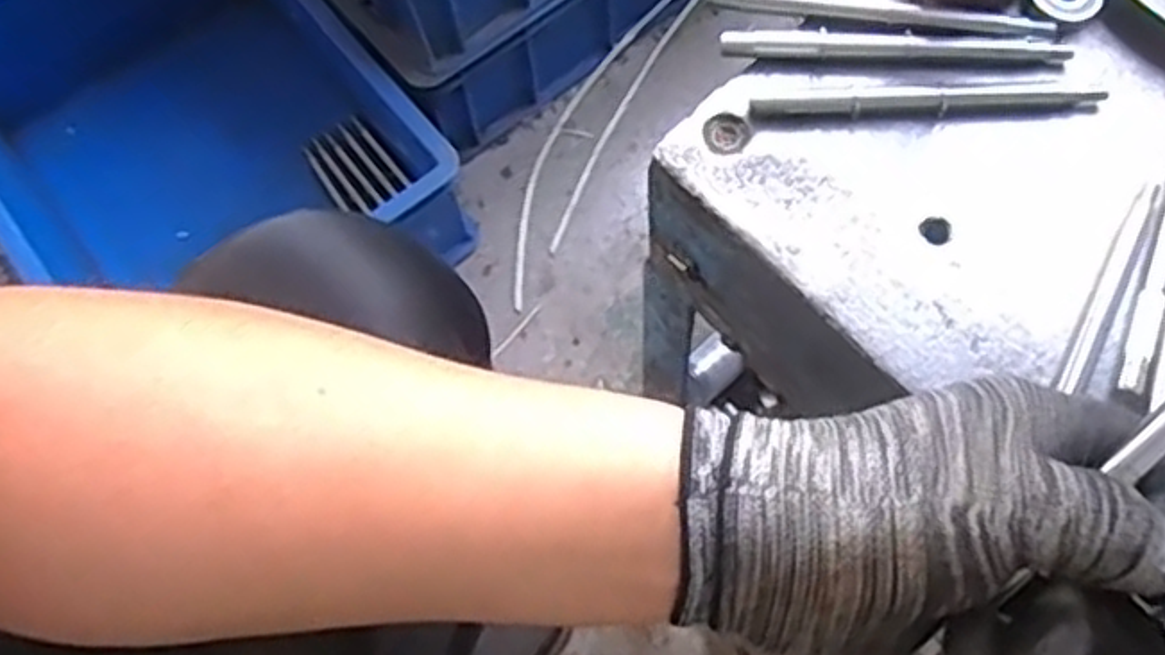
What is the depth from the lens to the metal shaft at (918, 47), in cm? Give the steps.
Edges: (721, 45), (1074, 54)
Real size across the line of sight ~ 16.6 cm
Apparent size = sqrt((1074 - 721)**2 + (54 - 45)**2) = 353 px
Focal length ~ 1040 px
Distance from the camera = focal length * real size / apparent size = 1040 * 16.6 / 353 = 48.9 cm
